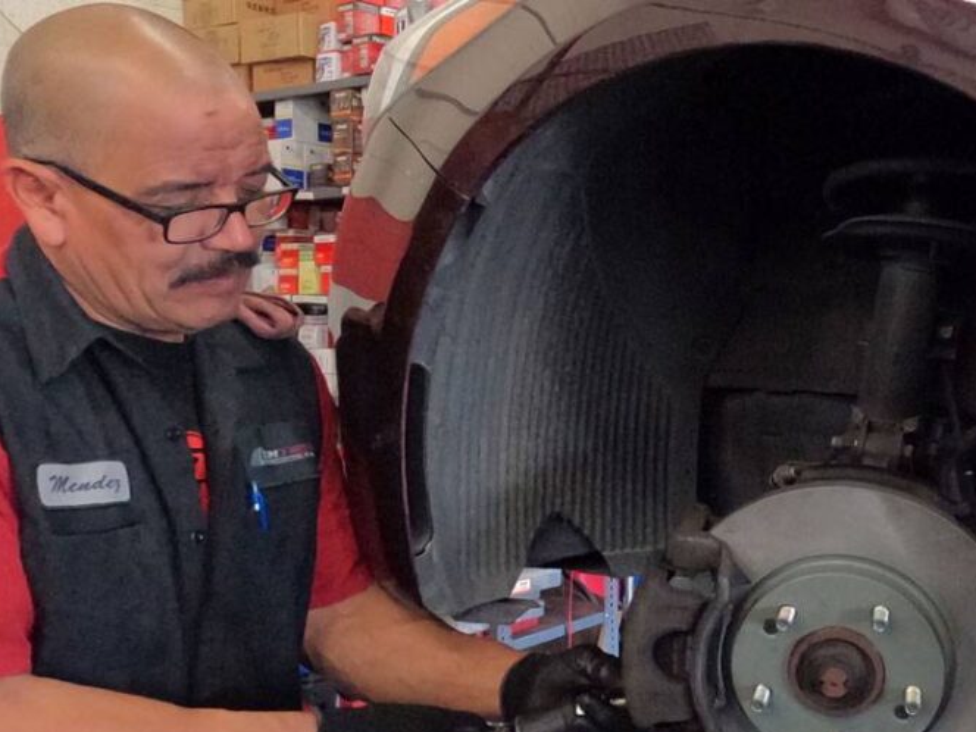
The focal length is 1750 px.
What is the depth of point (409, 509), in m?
1.160
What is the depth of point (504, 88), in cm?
106.6
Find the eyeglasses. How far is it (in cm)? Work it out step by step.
Position in the image: (197, 216)
Opposite edges: (31, 162), (287, 213)
Apparent size = √((287 - 31)² + (213 - 162)²) = 261 px
Physical size ≈ 18.6 cm
Depth = focal length × physical size / apparent size = 1750 × 18.6 / 261 = 124.7 cm
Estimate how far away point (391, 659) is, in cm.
137.0
